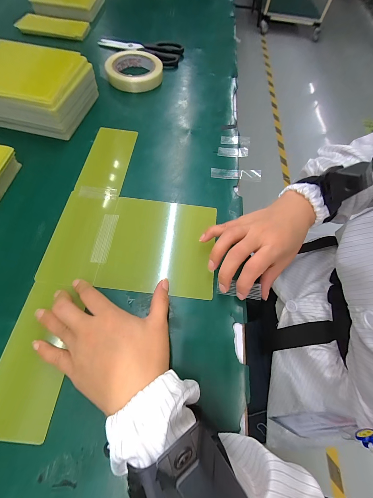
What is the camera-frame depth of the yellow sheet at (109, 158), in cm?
34.6
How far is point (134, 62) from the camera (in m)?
0.437
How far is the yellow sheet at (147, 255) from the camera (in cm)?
29.1
